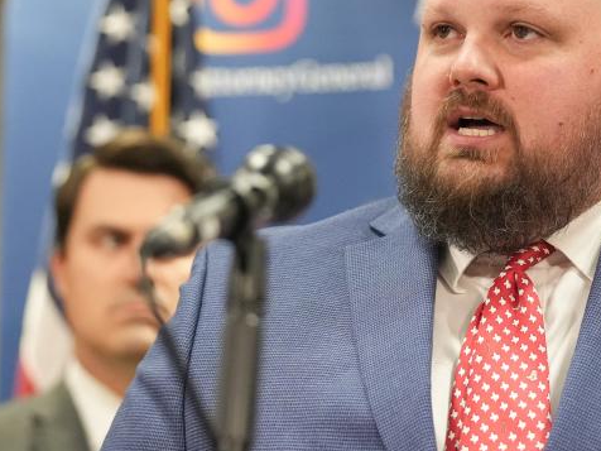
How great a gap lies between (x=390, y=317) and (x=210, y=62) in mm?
4659

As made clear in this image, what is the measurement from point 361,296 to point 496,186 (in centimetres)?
24

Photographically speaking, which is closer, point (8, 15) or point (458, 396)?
point (458, 396)

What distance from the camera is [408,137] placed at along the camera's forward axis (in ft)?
16.1

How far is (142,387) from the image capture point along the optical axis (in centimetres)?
455

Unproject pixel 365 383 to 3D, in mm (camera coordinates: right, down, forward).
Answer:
(87, 210, 4447)

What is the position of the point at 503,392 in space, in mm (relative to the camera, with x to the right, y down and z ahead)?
(268, 220, 4415)

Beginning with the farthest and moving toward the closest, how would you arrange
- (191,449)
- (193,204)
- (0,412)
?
(0,412) → (191,449) → (193,204)

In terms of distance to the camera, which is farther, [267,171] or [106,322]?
[106,322]

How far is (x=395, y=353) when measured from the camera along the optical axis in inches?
177

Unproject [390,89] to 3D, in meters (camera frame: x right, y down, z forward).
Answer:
(0.24, -0.36, 8.81)

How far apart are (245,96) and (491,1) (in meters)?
4.43

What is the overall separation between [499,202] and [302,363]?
0.36 meters

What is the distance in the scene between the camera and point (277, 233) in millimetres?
5016

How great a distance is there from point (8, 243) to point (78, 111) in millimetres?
463

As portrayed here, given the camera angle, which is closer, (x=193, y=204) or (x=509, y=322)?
(x=193, y=204)

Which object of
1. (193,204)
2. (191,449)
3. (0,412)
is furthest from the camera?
(0,412)

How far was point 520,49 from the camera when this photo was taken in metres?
4.70

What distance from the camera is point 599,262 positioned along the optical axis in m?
4.63

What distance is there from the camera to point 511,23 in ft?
15.4

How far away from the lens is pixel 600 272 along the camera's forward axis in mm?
4584

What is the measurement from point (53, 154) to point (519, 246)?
4594mm

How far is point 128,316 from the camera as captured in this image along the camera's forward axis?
26.8 ft
